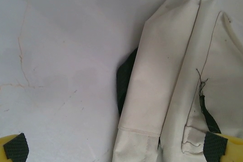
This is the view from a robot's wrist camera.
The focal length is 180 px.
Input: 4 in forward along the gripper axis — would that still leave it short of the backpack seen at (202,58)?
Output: yes
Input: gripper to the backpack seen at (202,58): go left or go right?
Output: right
